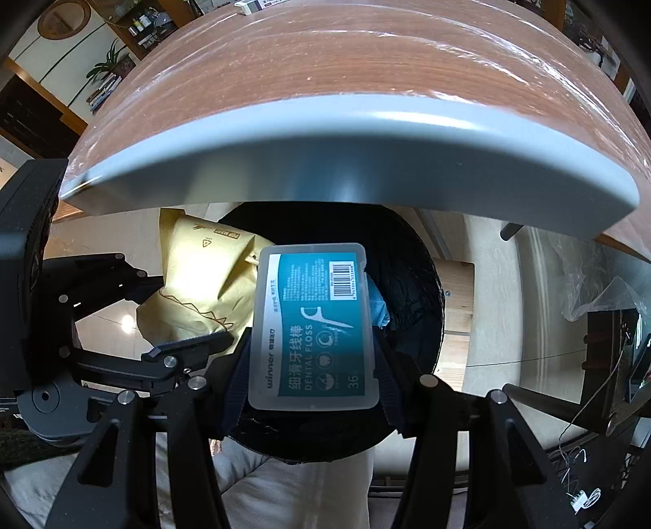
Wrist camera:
**Question:** For this image, is point [117, 331] less than 210 centimeters away from the camera? True or false?
**Answer:** true

**Question:** So how far away from us is the black-lined bin at [411, 285] in this picture? A rough figure will do.
**Answer:** 17 centimeters

**Question:** Estimate the distance from the camera to point [450, 130]. A rough figure will do.
**Answer:** 4 centimeters

**Question:** I want to know how far the black-lined bin at [411, 285] is from the dental floss box at [311, 325]. A rough figure will do.
**Answer:** 10 centimeters

**Question:** Which is farther away in this picture, point [405, 173] or point [175, 382]?
**Answer:** point [175, 382]

**Question:** What is the direct line distance between point [151, 186] and point [405, 173]? A rough figure will do.
**Answer:** 10 centimeters

**Question:** Find the distance between the dental floss box at [311, 325] and the camera. A rough figure will do.
**Answer:** 10 centimeters

